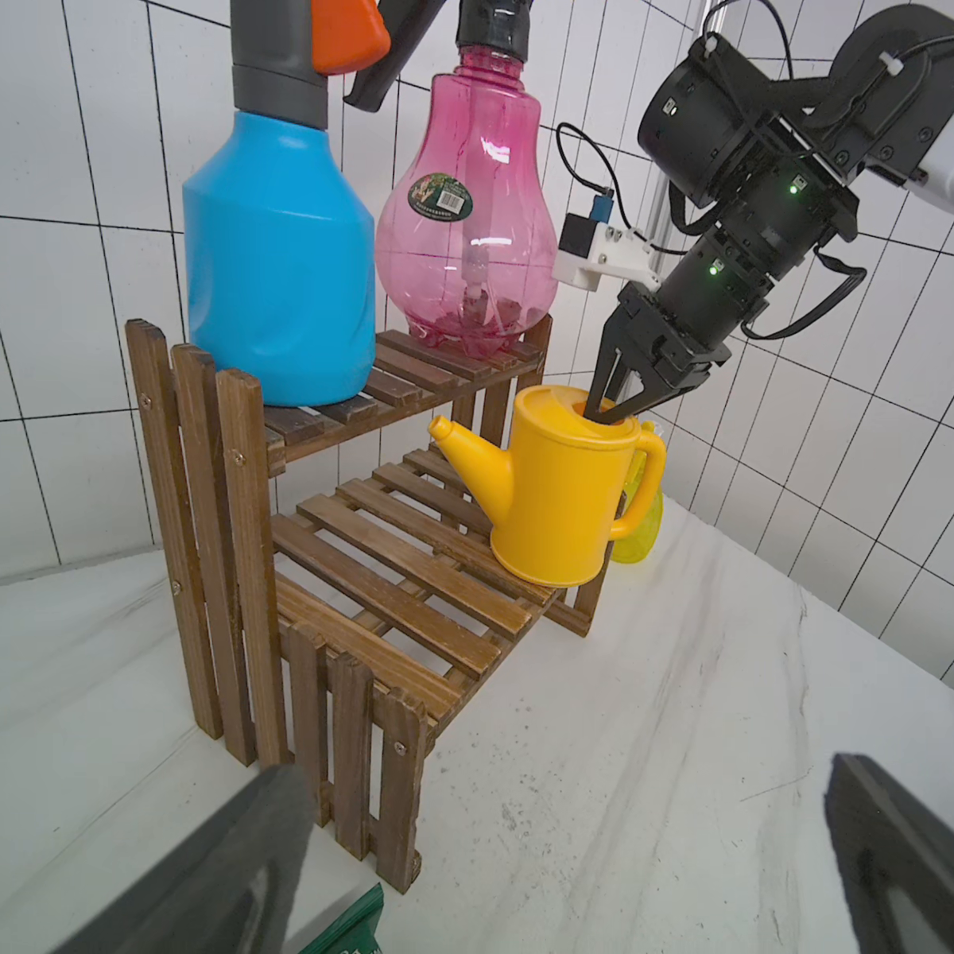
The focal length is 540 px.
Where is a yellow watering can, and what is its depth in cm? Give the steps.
Pixel: (555, 494)
Edge pixels: (521, 391), (606, 550)
Apparent size = √((606 - 521)² + (550 - 391)²) = 180 px
Actual size ≈ 12.1 cm
Distance from the camera = focal length × actual size / apparent size = 540 × 12.1 / 180 = 36.3 cm
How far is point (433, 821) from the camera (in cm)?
38.4
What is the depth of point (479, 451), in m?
0.361
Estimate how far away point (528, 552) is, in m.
0.376
